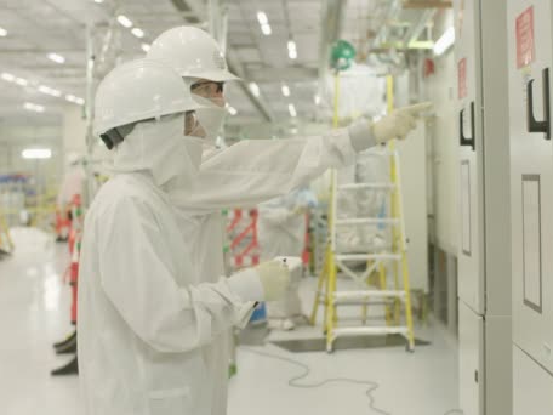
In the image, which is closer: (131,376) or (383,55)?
(131,376)

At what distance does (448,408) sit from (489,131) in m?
2.11

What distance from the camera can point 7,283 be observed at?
375 inches

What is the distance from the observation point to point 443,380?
178 inches

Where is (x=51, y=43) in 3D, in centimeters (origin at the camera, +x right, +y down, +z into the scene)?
(-406, -297, 1202)

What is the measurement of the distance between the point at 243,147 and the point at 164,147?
0.57 meters

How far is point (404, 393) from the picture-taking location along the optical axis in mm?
4246

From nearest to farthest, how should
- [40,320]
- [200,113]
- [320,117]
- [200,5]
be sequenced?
[200,113], [200,5], [40,320], [320,117]

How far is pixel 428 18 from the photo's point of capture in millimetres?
5228

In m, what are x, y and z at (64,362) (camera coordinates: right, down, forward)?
(-1.71, 1.25, 5.37)

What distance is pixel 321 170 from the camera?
2153 mm

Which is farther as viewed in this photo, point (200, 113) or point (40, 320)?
point (40, 320)

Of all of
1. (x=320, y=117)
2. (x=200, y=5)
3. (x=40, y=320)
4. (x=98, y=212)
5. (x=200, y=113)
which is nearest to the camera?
(x=98, y=212)

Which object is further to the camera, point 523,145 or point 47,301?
point 47,301

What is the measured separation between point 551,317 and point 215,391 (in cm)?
100

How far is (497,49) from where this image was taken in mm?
2527

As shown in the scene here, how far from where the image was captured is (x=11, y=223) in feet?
71.1

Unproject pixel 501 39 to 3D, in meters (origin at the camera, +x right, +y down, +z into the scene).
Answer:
(0.89, -0.66, 2.53)

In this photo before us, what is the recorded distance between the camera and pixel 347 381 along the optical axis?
180 inches

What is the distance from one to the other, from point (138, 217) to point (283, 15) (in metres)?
8.79

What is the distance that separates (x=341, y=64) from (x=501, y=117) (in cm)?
346

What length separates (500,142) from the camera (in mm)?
2531

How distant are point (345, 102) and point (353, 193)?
2.71ft
